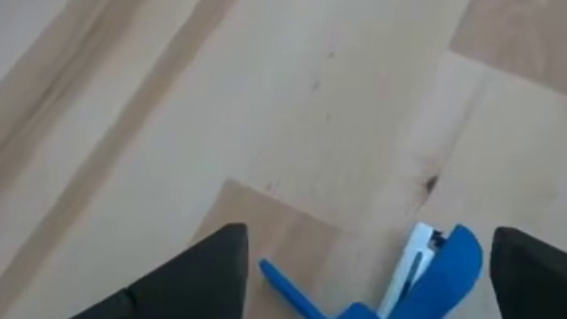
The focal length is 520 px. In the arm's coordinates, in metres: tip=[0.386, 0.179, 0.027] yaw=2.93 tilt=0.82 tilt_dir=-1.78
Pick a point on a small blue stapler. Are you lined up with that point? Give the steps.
Small blue stapler: at (388, 303)
Where the gripper would land if lowered vertically: (360, 283)
Offset right in the picture: about 0.006 m
Offset up in the picture: about -0.006 m
Picture right, in the arm's axes = (cos(yaw), sin(yaw)) = (cos(2.93), sin(2.93)) = (-0.978, 0.210)
Picture up, in the arm's axes = (-sin(yaw), cos(yaw)) = (-0.210, -0.978)
Move = offset right * picture right + offset up * picture up = 0.006 * (-0.978, 0.210) + (-0.006) * (-0.210, -0.978) = (-0.005, 0.007) m
New position = tip + move = (0.386, 0.179) + (-0.005, 0.007) = (0.381, 0.186) m
Distance to move = sqrt((-0.005)^2 + 0.007^2) = 0.009 m
Lined up (within 0.02 m)? 0.009 < 0.02, so yes
